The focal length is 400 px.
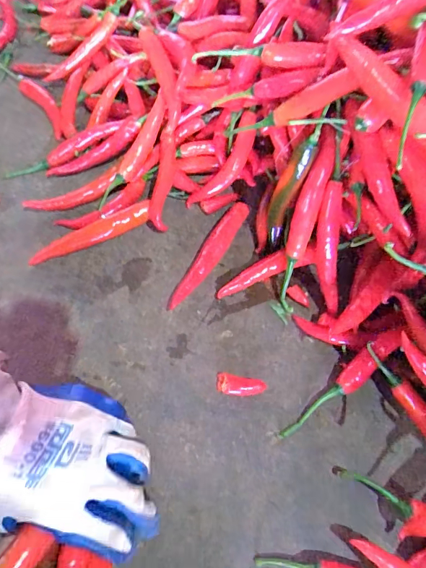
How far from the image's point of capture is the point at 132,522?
0.265m

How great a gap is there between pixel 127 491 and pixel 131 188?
320 mm

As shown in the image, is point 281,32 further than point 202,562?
Yes

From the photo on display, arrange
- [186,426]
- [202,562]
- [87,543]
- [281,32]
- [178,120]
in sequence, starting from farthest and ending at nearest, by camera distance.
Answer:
[178,120] > [281,32] > [186,426] > [202,562] > [87,543]

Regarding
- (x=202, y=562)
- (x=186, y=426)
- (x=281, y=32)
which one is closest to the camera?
(x=202, y=562)

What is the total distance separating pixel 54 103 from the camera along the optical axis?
0.522m

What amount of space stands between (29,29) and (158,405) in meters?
0.611

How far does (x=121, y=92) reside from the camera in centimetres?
50.7

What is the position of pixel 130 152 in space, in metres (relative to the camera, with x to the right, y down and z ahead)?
(-0.090, -0.144, 0.437)

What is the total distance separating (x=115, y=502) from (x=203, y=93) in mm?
398

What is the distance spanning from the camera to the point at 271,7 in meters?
0.357

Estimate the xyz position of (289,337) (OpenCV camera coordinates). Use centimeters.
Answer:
(7.4, 5.1, 38.4)

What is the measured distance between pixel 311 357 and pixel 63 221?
0.297 m

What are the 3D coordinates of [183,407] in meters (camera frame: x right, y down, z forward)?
(-0.026, 0.108, 0.350)

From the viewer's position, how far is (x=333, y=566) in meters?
0.280

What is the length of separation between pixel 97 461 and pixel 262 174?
348 mm

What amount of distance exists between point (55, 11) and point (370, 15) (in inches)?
21.78

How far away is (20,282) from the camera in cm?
40.7

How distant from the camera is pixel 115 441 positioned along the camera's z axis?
270mm

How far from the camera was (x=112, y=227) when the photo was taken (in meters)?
0.430

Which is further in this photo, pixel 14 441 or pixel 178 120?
pixel 178 120

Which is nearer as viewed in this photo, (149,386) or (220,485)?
(220,485)

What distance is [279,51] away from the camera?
0.345 m
